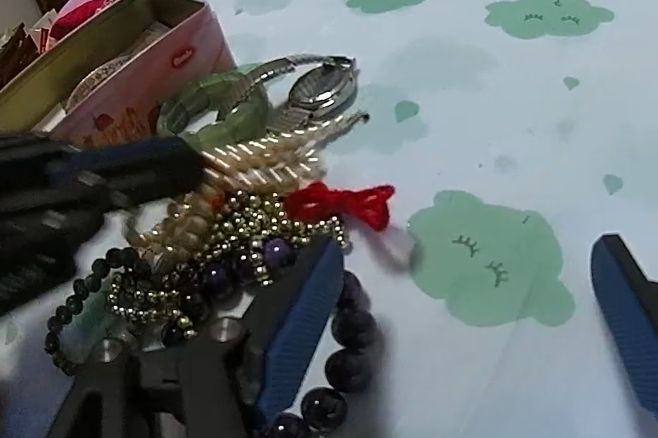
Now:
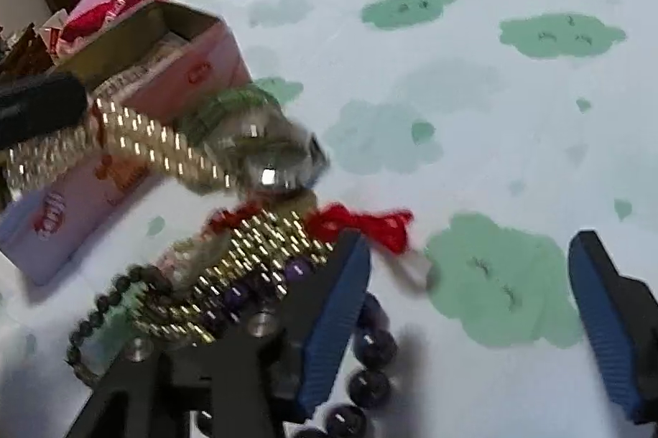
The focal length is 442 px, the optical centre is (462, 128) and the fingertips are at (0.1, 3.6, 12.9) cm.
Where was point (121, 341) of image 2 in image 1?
[99, 327]
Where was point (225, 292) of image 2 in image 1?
[203, 275]
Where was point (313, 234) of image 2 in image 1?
[294, 214]
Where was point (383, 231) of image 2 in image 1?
[364, 207]
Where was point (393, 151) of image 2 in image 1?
[376, 130]
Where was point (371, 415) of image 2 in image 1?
[351, 399]
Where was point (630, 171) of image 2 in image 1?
[620, 148]
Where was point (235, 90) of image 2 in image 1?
[218, 75]
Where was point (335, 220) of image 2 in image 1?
[317, 200]
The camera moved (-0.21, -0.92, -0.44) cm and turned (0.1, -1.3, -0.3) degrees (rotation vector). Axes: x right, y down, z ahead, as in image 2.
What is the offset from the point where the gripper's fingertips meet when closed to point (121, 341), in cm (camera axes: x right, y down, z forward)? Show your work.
In image 1: (99, 327)
Lens distortion: too large to triangulate
Estimated depth ≈ 13.0 cm
Right of the camera ≈ -14.7 cm
Down from the camera ≈ 9.2 cm
From the fingertips = (right, down, depth) - fingertips = (-14.7, 9.2, 13.0) - (0.1, 3.6, 12.9) = (-14.8, 5.6, 0.1) cm
Between the fingers? no
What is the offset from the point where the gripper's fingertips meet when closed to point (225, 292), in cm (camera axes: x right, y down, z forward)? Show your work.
In image 1: (203, 275)
Lens distortion: too large to triangulate
Estimated depth ≈ 14.2 cm
Right of the camera ≈ -9.0 cm
Down from the camera ≈ 6.3 cm
From the fingertips = (right, down, depth) - fingertips = (-9.0, 6.3, 14.2) - (0.1, 3.6, 12.9) = (-9.1, 2.7, 1.3) cm
Between the fingers? no
